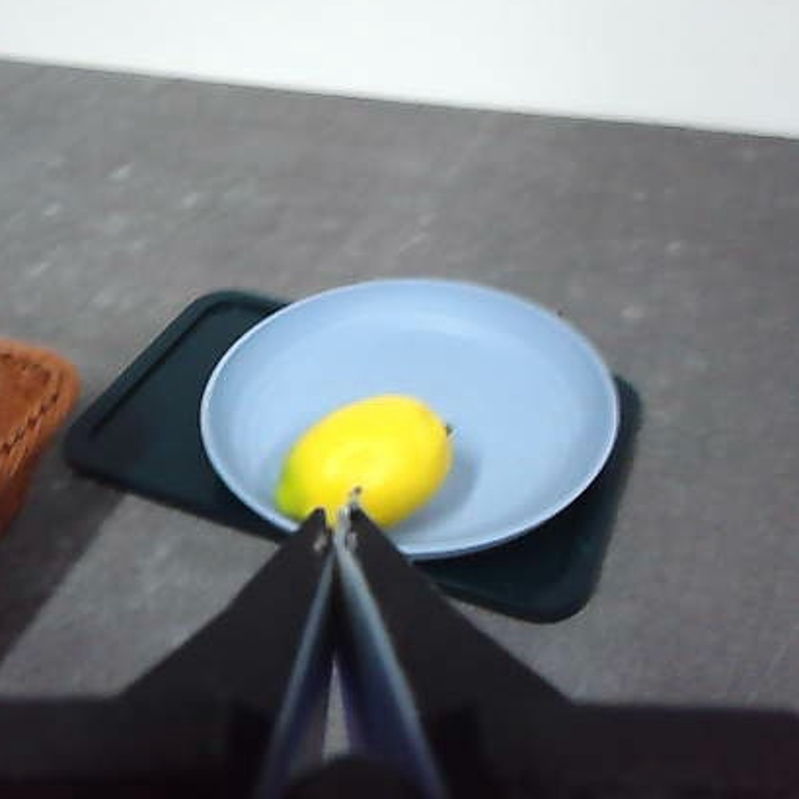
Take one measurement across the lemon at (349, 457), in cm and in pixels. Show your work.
Actual size ≈ 6.9 cm
Endpoints: (290, 453), (449, 464)
Size in the image = √((449 - 290)² + (464 - 453)²) = 159 px
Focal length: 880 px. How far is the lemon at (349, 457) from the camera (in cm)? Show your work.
Distance = focal length × actual size / size in the image = 880 × 6.9 / 159 = 38.2 cm
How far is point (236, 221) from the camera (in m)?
0.640
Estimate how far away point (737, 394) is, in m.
0.465
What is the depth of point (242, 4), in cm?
80.3
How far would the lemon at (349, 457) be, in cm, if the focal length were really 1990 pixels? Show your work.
Distance = focal length × actual size / size in the image = 1990 × 6.9 / 159 = 86.4 cm
